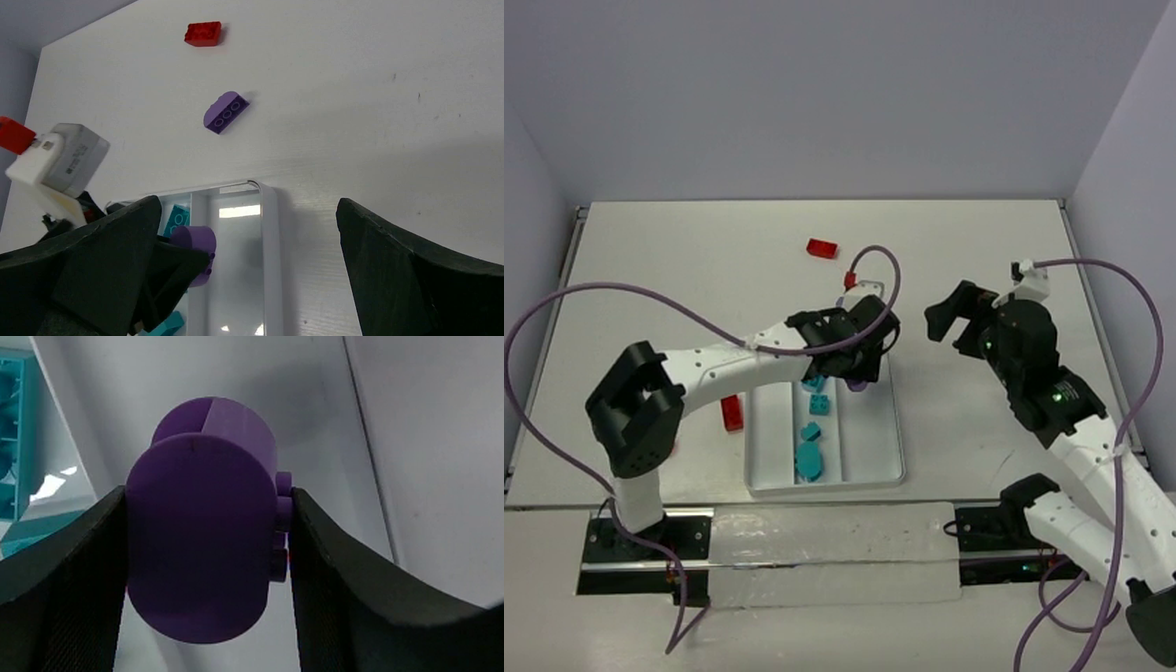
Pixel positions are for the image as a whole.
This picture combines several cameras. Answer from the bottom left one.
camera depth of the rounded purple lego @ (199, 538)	12.5 centimeters.
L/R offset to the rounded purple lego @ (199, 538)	Left: 0.1 centimeters.
